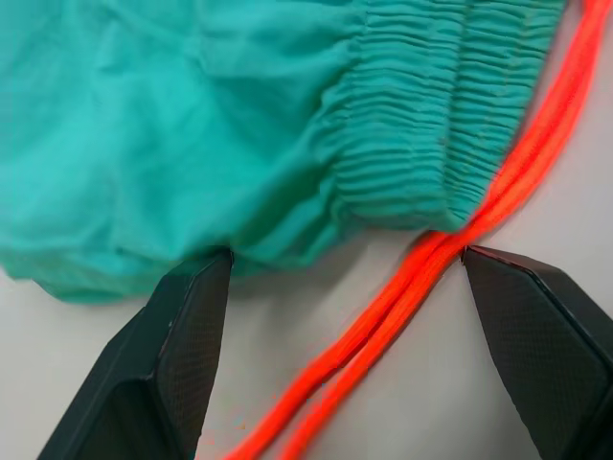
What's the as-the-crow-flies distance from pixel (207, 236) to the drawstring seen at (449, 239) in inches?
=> 2.4 in
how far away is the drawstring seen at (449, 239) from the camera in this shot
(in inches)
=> 3.9 in
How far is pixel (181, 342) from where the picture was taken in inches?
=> 2.5 in
